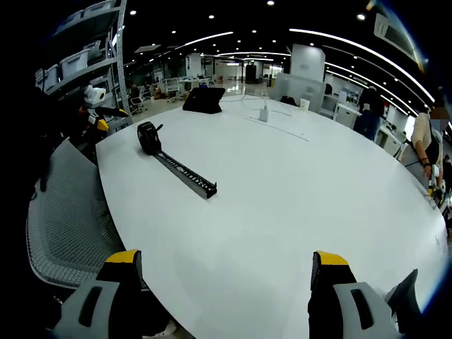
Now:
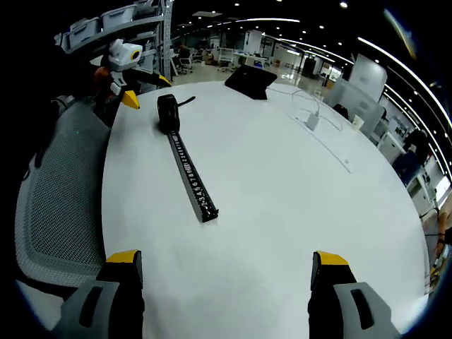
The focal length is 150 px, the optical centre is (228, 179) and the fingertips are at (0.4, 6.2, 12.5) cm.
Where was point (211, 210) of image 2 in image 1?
[210, 187]
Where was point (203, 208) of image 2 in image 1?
[204, 188]
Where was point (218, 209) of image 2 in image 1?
[215, 183]
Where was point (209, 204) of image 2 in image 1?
[207, 184]
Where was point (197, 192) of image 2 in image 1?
[195, 180]
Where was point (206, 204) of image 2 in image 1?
[205, 185]
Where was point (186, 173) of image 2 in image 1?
[181, 172]
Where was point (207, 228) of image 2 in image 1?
[211, 202]
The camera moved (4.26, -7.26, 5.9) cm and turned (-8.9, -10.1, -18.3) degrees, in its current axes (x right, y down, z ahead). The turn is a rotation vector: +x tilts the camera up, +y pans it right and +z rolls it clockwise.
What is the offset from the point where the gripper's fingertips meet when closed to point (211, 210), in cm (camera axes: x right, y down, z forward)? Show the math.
Match in image 1: (210, 187)
Lens distortion: small
Corrected for the turn = (210, 187) rotated by (8.9, 10.1, 18.3) degrees = (238, 162)
Parallax in y = 162 - 210 = -48 px
Pixels from centre = 162 - 179 = -17 px
Depth = (focal length * move down - pixels from centre * move ahead) / parallax = (150 * (-7.26) - (-17) * 5.9) / (-48) = (-1089 - (-100.3)) / (-48) = -988.7 / (-48) = 20.6 cm
Right of the camera = (x - centre x) * depth / focal length = (211 - 228) * 20.6 / 150 = -2.3 cm
Down from the camera = (y - centre y) * depth / focal length = (210 - 179) * 20.6 / 150 = 4.3 cm
Offset = (right, down, depth) - fingertips = (-2.3, 4.3, 20.6) - (0.4, 6.2, 12.5) = (-2.7, -1.9, 8.1) cm
Is that point where the fingertips would close? no
